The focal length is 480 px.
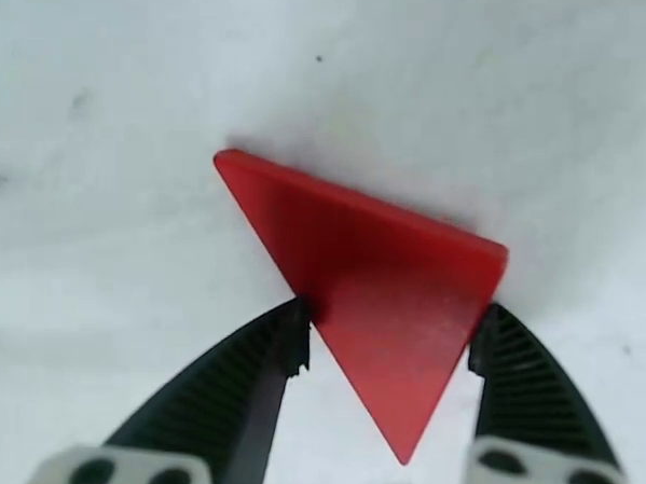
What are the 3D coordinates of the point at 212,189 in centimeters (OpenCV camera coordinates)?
(-2.8, -1.4, 12.5)

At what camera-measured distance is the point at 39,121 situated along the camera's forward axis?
126 millimetres

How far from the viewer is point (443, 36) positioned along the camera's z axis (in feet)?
0.30

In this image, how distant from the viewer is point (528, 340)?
0.361ft

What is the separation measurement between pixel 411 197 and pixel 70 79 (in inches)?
3.35

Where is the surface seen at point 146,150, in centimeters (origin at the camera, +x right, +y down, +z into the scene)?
(-4.4, -2.3, 12.3)

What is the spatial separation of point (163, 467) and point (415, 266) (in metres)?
0.07

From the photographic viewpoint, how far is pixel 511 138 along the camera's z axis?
98 millimetres

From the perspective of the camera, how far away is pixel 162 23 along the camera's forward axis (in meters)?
0.10

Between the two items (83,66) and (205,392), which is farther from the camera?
(83,66)

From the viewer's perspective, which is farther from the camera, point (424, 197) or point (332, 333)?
point (332, 333)

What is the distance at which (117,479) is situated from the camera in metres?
0.07

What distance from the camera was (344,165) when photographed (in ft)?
0.37

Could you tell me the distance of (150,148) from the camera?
12.3 centimetres

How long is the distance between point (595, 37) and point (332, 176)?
5.8 centimetres

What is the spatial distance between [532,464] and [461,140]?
0.202 ft

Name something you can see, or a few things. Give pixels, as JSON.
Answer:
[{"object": "red triangle", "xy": [373, 276]}]

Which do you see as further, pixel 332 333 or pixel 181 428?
pixel 332 333
